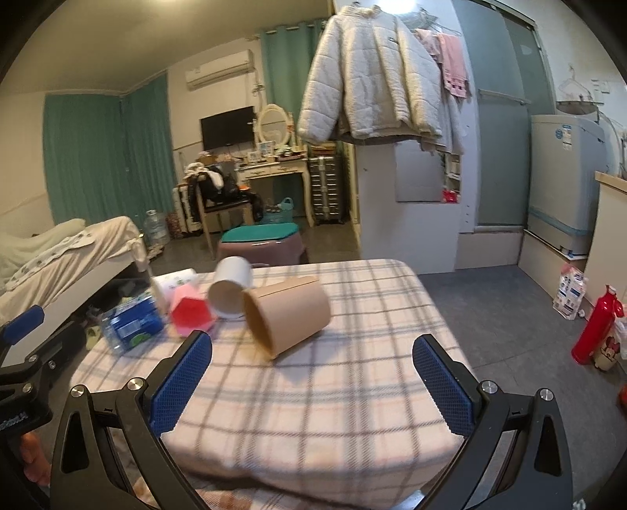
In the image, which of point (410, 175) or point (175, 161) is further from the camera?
point (175, 161)

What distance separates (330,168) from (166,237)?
2.129 metres

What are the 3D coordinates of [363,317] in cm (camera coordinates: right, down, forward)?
(7.2, 7.7, 33.4)

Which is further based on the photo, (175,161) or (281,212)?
(175,161)

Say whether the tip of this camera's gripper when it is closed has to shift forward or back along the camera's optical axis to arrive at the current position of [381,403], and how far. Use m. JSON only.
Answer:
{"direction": "forward", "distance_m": 0.076}

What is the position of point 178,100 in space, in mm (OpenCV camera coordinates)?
(-1841, -2213, 2344)

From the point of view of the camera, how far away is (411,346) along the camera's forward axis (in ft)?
0.884

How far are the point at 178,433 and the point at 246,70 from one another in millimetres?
3260

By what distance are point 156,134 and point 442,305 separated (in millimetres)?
3881

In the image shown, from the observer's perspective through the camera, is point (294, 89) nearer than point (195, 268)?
No

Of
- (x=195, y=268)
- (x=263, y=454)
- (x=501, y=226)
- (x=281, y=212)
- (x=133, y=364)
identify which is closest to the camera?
(x=263, y=454)

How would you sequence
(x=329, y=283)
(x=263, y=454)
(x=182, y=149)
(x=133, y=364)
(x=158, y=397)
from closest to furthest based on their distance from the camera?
(x=158, y=397) < (x=263, y=454) < (x=133, y=364) < (x=329, y=283) < (x=182, y=149)

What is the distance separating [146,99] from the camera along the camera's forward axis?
2.318 meters

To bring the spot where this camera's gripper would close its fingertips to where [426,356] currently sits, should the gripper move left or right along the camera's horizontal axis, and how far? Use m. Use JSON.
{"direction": "right", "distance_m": 0.047}

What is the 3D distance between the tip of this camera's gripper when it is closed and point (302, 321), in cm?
14.4

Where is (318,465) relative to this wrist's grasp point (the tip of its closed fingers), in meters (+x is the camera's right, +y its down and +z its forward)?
(0.003, 0.135, 0.024)

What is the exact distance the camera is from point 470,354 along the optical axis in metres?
0.796

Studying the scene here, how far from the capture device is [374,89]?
83.9 cm

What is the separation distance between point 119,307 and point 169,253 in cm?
236.2

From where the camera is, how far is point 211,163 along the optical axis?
247.0 centimetres

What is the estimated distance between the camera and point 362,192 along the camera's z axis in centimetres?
121.2

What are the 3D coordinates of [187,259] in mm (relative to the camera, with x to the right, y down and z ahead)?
(-1181, -38, 2058)

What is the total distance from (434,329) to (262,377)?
22.7 centimetres

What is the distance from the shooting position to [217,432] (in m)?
0.183

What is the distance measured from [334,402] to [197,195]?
1920mm

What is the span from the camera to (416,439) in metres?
0.160

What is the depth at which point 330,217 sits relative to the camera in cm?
246.5
